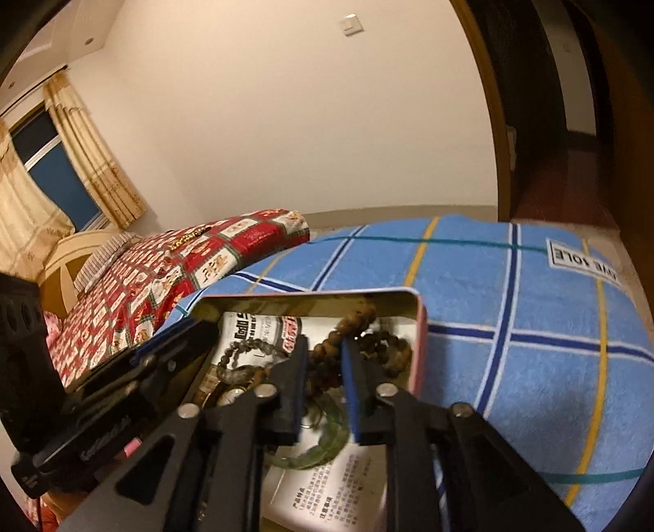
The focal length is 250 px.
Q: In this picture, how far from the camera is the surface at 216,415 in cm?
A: 7 cm
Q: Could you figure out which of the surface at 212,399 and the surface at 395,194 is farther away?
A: The surface at 395,194
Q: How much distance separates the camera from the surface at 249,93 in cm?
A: 104 cm
